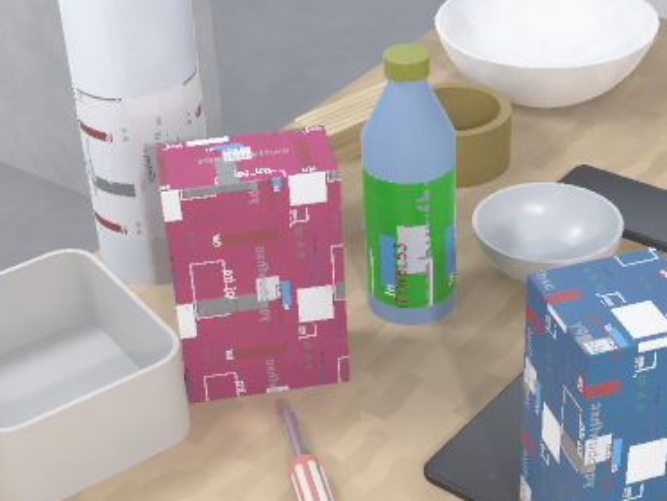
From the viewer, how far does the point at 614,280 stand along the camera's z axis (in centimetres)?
68.3

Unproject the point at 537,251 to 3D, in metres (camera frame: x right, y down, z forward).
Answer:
(0.151, 0.001, 1.014)

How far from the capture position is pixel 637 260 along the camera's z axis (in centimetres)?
69.6

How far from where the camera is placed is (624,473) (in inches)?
26.90

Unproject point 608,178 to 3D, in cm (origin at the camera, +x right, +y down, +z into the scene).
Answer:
(21.8, -5.7, 108.8)

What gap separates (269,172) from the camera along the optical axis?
81.6cm

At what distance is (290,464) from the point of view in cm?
84.2

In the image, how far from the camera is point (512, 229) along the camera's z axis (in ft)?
3.37

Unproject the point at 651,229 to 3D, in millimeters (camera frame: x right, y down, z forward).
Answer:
(237, -15, 1023)

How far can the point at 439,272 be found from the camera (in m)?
0.94

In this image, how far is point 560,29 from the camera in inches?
50.59

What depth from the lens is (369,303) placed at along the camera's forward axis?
0.97 m
